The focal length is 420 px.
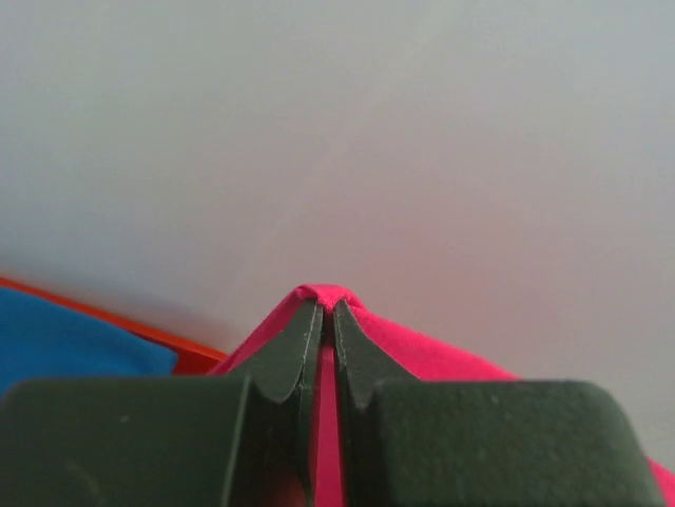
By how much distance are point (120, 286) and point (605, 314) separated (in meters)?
0.580

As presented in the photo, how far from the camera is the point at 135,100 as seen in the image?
32.3 centimetres

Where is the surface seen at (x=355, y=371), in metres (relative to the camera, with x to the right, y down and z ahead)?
(0.005, 0.023, 0.082)

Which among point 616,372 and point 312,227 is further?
point 616,372

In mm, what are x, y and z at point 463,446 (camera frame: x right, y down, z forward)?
(10, 14, 30)

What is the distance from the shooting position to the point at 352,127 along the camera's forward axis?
33.8 cm

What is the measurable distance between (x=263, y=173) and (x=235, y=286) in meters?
0.160

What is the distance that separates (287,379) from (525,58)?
1.026 feet

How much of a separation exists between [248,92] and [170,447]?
325 mm

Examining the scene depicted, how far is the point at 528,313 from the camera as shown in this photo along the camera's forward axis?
1.632 feet

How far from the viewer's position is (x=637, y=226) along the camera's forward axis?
15.76 inches

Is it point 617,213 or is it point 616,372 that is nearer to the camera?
point 617,213

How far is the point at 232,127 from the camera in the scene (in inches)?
13.32

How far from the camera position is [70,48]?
0.296 m

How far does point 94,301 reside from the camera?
50.2 cm

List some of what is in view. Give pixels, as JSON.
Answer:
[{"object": "cloth", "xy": [422, 354]}]

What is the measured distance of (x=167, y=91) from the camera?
0.318 meters
